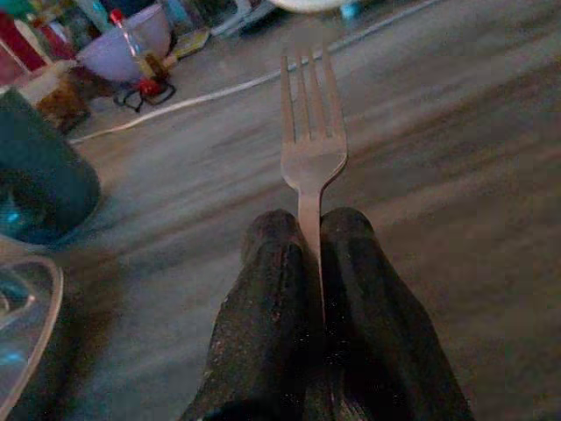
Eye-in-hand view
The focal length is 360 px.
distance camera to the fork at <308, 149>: 12.1 cm
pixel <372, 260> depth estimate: 7.0 cm
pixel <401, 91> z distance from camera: 20.5 cm
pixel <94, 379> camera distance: 15.3 cm
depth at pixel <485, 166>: 14.2 cm
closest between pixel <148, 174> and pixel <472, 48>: Pixel <472, 48>
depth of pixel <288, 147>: 12.4 cm
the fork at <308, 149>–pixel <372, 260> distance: 6.0 cm
